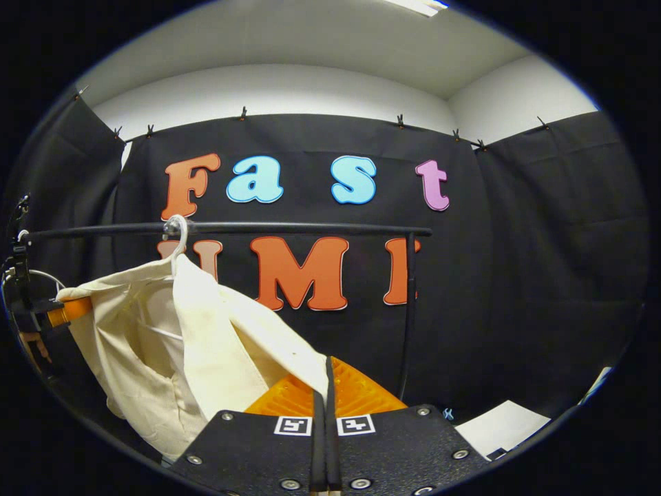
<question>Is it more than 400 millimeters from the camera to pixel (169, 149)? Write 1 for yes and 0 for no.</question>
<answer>1</answer>
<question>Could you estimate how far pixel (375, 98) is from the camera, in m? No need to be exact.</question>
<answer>Close to 1.15 meters.</answer>
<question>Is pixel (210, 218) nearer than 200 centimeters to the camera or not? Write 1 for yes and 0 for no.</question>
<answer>1</answer>
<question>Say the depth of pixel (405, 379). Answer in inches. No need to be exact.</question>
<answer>17 inches, roughly.</answer>
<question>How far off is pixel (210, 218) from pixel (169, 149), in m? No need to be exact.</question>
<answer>Around 0.55 meters.</answer>
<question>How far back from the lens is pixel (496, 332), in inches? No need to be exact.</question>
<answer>Estimated at 36 inches.</answer>
